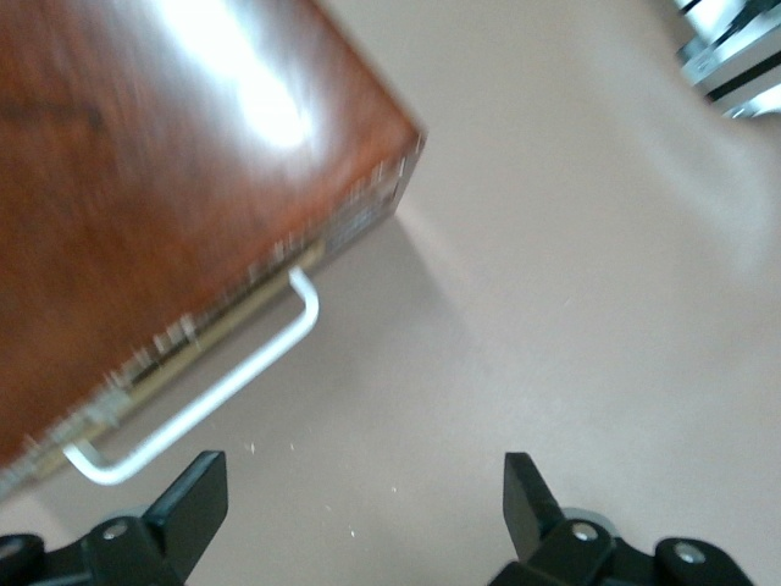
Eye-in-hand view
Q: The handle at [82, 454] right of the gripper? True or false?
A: False.
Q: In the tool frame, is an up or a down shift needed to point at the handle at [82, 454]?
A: Down.
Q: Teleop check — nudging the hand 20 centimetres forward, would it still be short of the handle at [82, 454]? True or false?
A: False.
